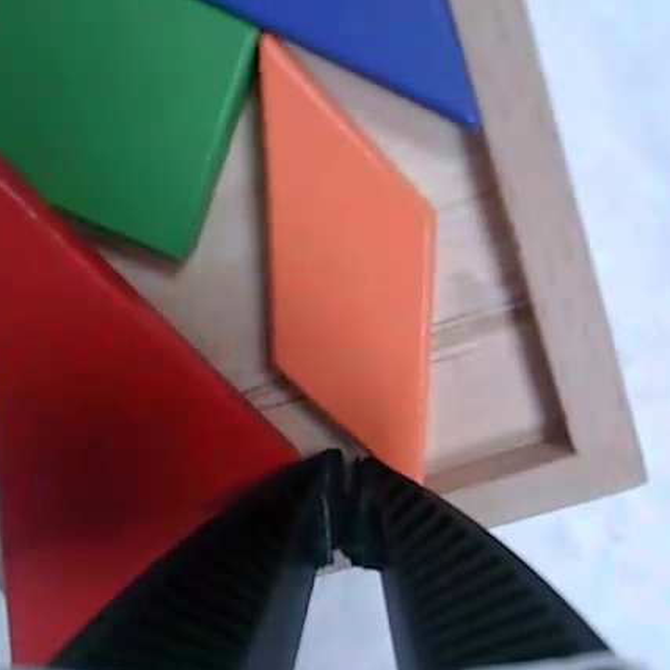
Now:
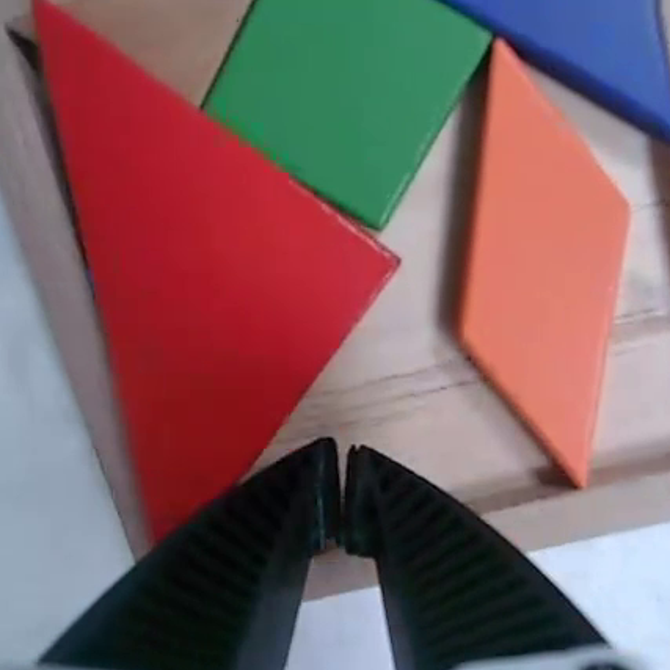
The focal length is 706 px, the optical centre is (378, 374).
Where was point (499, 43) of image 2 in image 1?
[266, 39]
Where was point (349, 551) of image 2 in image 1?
on the gripper
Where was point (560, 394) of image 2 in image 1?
[385, 412]
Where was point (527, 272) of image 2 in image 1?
[333, 291]
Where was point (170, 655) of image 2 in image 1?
on the gripper
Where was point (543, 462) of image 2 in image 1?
hidden
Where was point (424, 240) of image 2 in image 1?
[234, 256]
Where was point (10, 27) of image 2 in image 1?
out of view
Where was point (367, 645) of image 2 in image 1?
hidden
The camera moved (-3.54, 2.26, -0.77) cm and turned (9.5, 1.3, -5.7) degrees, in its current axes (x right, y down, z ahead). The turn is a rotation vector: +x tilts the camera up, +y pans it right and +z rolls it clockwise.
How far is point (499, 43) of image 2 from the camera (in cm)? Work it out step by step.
Match in image 1: (266, 39)
Lens distortion: small
Corrected for the turn = (266, 39) rotated by (-9.5, -1.3, 5.7) degrees = (283, 163)
Parallax in x = 283 - 499 = -216 px
Pixels from centre = 283 - 378 = -95 px
Depth = (focal length * move right - pixels from centre * move ahead) / parallax = (706 * (-3.54) - (-95) * (-0.77)) / (-216) = (-2499.24 - 73.15) / (-216) = -2572.39 / (-216) = 11.9 cm
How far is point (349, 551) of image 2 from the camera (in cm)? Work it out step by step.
Match in image 1: it moves with the camera, so can't triangulate
Estimated depth ~ 12.1 cm
